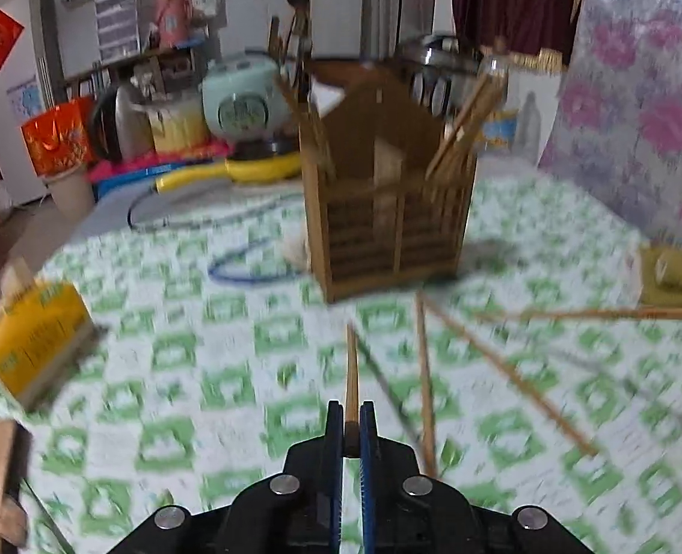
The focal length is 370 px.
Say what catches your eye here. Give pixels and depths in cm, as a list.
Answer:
- worktop [228, 391]: 25.9 cm
- holder [391, 210]: 31.3 cm

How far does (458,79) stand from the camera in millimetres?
829

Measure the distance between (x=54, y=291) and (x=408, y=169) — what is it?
1.184ft

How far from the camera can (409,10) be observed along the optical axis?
1.92 meters

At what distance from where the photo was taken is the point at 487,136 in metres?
0.78

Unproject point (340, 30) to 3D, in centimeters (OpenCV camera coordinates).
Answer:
(-1.6, -151.2, 190.1)

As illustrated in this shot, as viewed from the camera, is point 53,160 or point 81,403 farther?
point 53,160

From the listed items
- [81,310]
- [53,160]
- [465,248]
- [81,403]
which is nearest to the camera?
[81,403]

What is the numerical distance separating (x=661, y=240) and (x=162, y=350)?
79.5cm

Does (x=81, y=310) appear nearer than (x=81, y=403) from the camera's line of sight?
No

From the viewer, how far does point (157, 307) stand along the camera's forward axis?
0.34 meters

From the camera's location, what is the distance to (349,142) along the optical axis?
0.32 meters

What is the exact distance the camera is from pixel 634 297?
1.117 feet

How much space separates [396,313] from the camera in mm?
333

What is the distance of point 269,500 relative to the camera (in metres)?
0.07

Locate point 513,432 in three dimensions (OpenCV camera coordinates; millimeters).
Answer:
(122, 107, 223)

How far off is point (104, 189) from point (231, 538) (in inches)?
39.55

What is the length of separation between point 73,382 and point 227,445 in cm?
17.1
